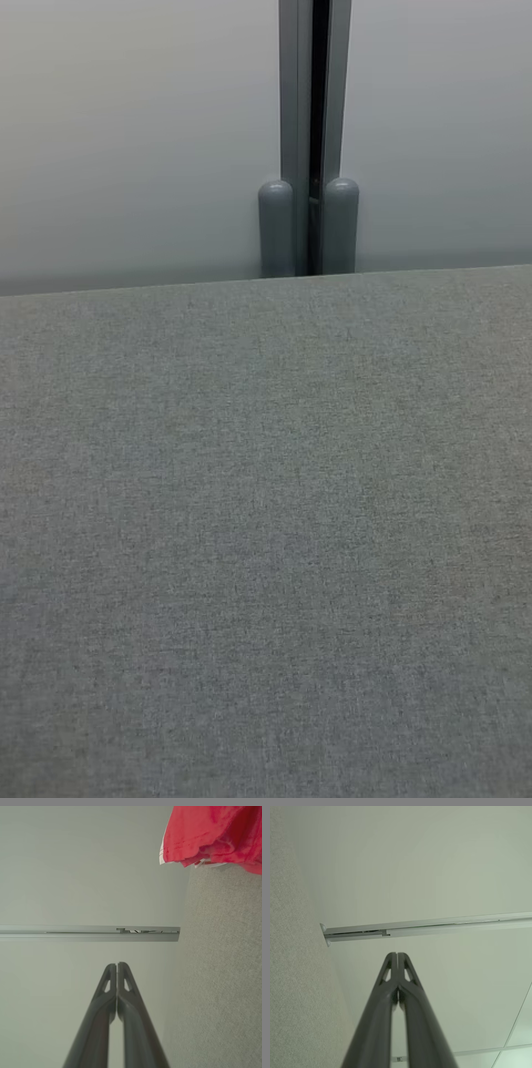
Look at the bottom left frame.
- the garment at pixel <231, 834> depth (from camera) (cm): 13.0
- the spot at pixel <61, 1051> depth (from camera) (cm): 92.9
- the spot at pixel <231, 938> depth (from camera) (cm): 22.0
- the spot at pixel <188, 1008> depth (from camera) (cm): 32.6
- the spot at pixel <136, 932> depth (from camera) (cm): 75.3
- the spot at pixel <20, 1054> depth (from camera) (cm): 92.2
